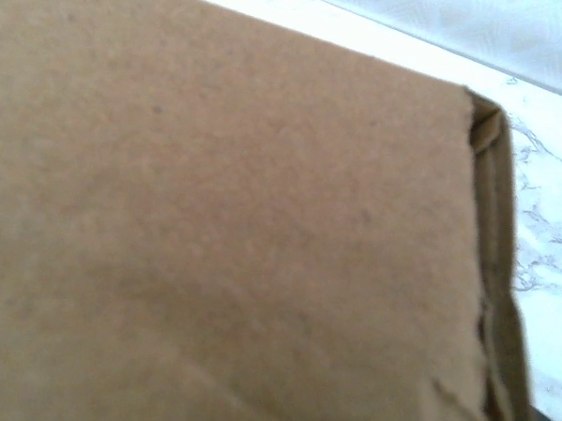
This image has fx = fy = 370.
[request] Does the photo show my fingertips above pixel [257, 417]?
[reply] Yes.
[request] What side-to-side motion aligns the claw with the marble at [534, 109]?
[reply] Right 0.214 metres.
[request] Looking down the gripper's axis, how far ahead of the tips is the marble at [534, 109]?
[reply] 0.232 metres.
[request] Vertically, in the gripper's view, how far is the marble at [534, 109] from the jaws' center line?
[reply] Up 0.026 metres.
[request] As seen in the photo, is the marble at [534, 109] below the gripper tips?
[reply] No.
